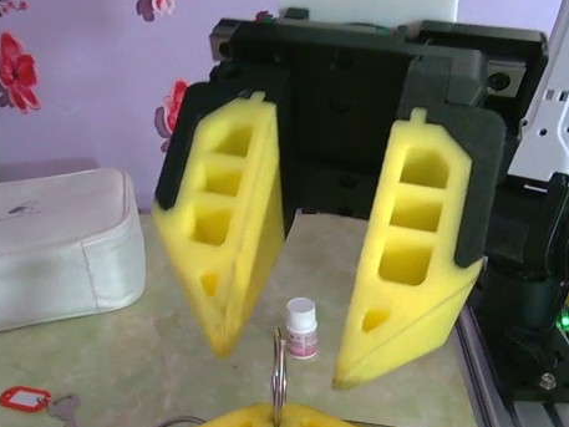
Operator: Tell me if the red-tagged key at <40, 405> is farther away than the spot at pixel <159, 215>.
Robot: yes
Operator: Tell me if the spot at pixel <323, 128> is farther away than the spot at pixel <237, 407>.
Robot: no
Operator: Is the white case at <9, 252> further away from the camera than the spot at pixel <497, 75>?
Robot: yes
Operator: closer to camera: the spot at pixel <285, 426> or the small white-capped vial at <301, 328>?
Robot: the spot at pixel <285, 426>
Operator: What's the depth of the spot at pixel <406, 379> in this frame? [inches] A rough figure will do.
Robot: approximately 16 inches
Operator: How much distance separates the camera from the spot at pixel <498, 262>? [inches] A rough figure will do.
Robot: approximately 17 inches
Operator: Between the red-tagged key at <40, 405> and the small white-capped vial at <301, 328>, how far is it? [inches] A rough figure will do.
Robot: approximately 9 inches
